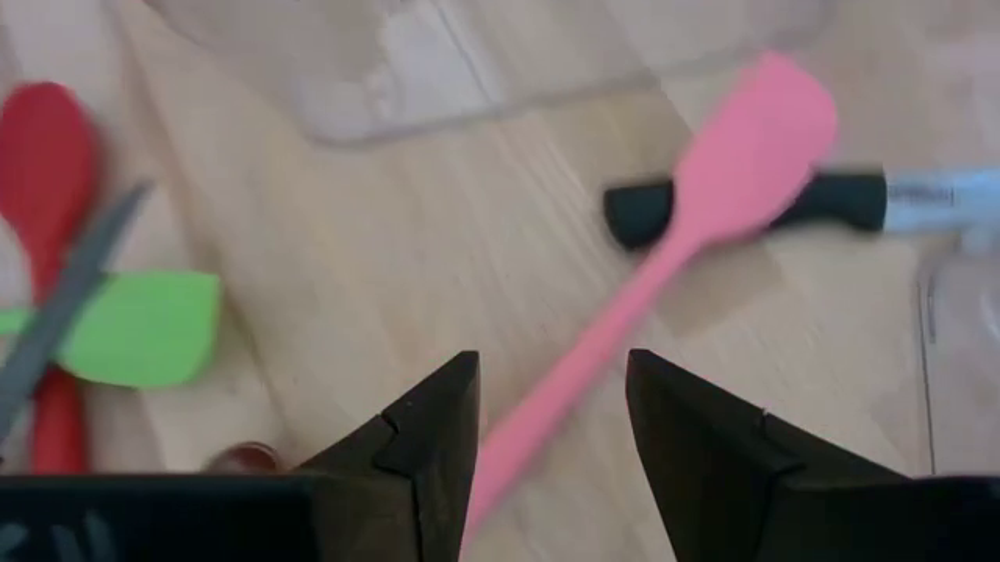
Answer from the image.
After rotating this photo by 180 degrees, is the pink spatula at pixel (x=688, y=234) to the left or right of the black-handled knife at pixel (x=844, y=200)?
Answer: right
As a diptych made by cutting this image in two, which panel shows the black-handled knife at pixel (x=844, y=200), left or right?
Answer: right
